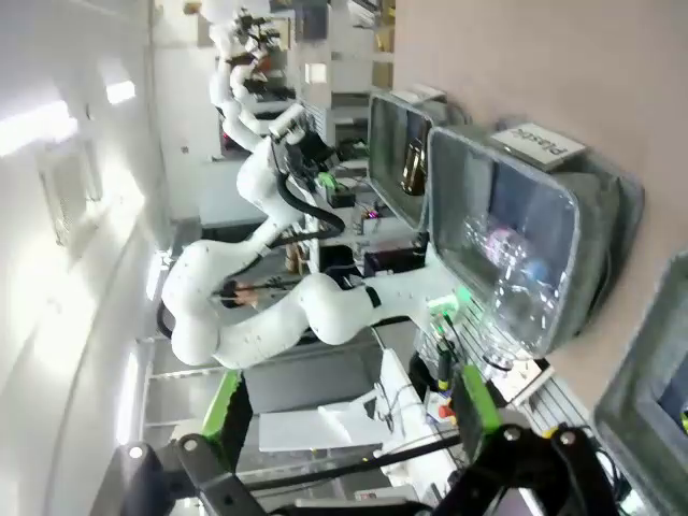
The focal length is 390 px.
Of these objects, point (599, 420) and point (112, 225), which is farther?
point (112, 225)

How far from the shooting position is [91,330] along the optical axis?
2.585 metres

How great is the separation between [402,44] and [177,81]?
14.605ft

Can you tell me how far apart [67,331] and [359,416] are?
217.8cm

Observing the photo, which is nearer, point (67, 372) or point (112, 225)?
point (67, 372)

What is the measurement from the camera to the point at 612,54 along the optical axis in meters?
0.308

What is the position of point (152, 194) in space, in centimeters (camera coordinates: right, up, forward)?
(-244.4, 91.6, 446.9)

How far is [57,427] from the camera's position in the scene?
1.802 metres

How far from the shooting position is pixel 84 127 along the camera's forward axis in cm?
262.2

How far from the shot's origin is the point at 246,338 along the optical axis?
935 mm

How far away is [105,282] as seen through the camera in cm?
298.4

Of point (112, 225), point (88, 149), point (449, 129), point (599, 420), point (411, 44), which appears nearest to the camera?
point (599, 420)

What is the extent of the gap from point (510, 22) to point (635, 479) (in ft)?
1.961

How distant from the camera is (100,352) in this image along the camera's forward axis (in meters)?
2.661

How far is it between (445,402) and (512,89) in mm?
874

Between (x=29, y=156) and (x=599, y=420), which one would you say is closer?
(x=599, y=420)

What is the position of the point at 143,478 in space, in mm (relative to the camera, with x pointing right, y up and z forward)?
(-50, -53, 77)

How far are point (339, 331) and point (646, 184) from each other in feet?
2.422

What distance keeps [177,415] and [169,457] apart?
3.883 metres

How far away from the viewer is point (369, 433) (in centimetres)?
124.9

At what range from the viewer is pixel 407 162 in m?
0.867

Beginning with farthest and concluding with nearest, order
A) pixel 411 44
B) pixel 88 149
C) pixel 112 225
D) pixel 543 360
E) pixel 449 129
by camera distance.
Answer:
pixel 112 225 > pixel 88 149 > pixel 411 44 > pixel 543 360 > pixel 449 129

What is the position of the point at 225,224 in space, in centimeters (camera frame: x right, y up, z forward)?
(-171.5, 60.4, 539.3)
